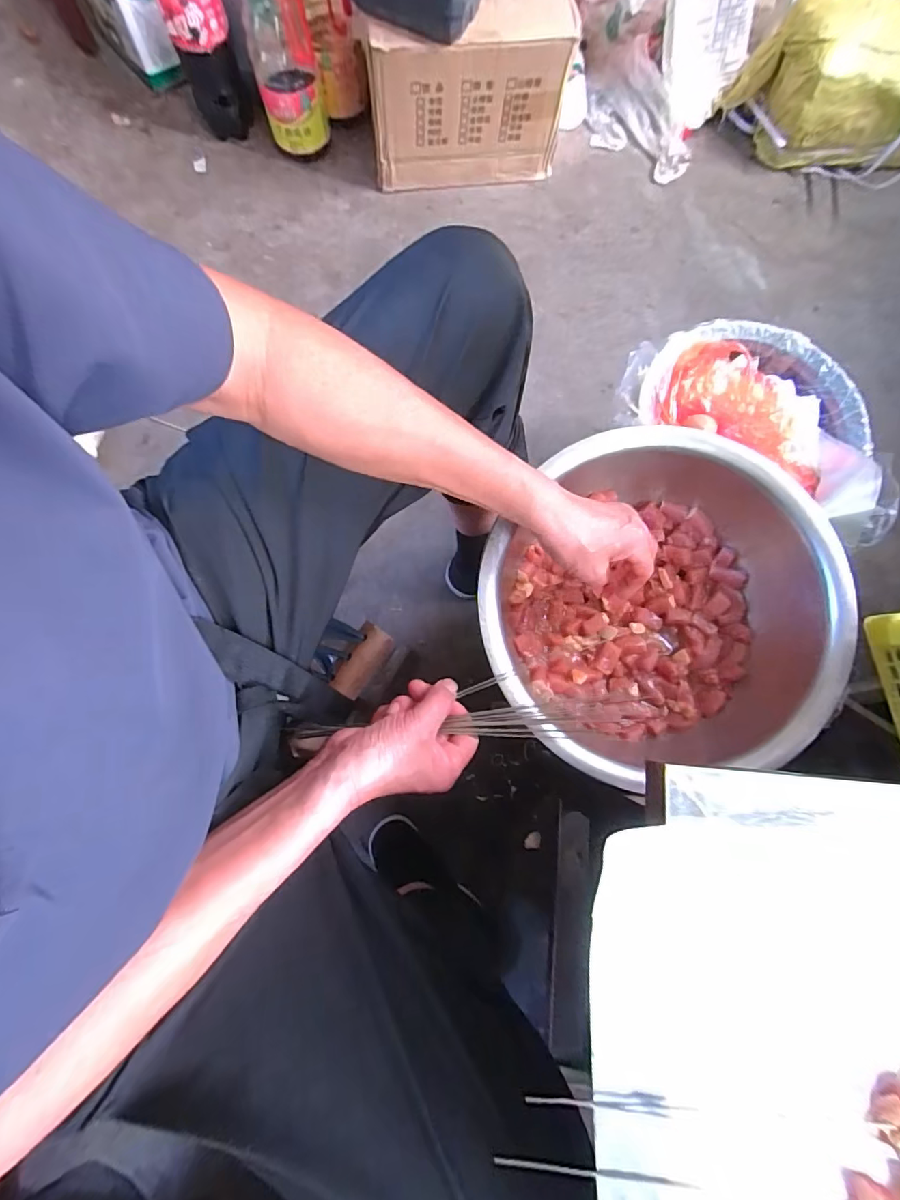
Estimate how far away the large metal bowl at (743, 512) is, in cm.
45.8
